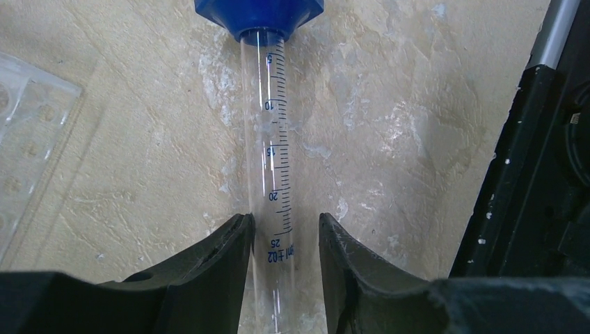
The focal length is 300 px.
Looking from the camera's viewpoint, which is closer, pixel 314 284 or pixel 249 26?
pixel 249 26

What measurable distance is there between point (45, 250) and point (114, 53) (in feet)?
0.345

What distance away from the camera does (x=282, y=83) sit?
0.133 meters

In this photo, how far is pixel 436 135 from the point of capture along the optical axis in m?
0.169

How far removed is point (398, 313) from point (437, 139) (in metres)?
0.145

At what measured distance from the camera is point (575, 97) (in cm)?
16.4

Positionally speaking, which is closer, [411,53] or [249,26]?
[249,26]

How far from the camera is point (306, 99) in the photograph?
0.162 m

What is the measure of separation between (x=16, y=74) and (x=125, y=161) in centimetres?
6.7

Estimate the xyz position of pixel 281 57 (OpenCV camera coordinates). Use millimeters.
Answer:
(-8, -50, 132)

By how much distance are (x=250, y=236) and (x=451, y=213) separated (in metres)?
0.113

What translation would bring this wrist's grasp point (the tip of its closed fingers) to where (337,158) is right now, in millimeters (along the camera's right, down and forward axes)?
(28, -30, 14)

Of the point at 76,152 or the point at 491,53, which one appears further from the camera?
the point at 491,53

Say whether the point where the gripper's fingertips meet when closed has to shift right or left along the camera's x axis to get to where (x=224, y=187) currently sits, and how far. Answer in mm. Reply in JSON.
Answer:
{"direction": "left", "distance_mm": 32}

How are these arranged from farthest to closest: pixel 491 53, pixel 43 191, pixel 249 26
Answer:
1. pixel 491 53
2. pixel 43 191
3. pixel 249 26

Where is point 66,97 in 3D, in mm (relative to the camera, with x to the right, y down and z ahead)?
(-117, -37, 149)

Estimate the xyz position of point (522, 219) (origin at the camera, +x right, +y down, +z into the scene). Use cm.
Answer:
(12.3, 2.7, 16.2)

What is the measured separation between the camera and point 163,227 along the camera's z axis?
6.02 inches

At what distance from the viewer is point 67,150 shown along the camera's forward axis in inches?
5.89

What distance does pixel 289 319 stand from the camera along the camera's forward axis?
149 millimetres

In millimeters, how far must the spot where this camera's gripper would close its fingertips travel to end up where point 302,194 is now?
19

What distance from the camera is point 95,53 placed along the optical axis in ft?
0.501

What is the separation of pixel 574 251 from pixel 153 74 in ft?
0.807

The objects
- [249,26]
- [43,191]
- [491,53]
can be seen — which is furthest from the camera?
[491,53]

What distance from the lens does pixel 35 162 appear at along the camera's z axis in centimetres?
14.7

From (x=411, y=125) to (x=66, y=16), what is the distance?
191mm

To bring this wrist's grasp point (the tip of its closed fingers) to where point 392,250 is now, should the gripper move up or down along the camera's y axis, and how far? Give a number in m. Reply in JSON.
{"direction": "down", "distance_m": 0.020}
